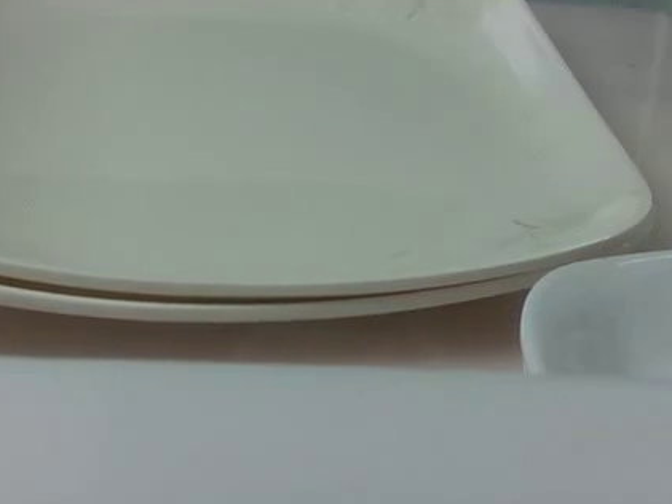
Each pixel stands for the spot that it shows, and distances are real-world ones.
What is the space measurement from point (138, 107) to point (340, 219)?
9.1cm

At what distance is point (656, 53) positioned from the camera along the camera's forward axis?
0.587 m

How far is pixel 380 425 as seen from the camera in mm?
142

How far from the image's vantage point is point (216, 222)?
421mm

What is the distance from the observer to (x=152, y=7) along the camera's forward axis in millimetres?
538

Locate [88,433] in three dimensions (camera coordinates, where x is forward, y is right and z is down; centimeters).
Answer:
(14.0, -2.4, 1.8)

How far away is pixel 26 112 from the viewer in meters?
0.464

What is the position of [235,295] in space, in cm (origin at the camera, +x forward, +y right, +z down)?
(36.7, -2.6, 1.1)

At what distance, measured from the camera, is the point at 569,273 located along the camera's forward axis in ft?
1.182

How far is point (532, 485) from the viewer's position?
0.450 feet

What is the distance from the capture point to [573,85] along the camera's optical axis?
1.609ft

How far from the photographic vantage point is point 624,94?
55.3 centimetres

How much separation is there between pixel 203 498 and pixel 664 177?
0.387 meters

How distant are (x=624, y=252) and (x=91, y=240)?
0.496 ft

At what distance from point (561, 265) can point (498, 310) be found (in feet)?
0.078

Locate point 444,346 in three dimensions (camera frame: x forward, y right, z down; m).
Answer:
(0.393, 0.030, 0.026)

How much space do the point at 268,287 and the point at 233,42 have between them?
17.7 centimetres

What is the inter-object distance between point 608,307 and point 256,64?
19.4 cm
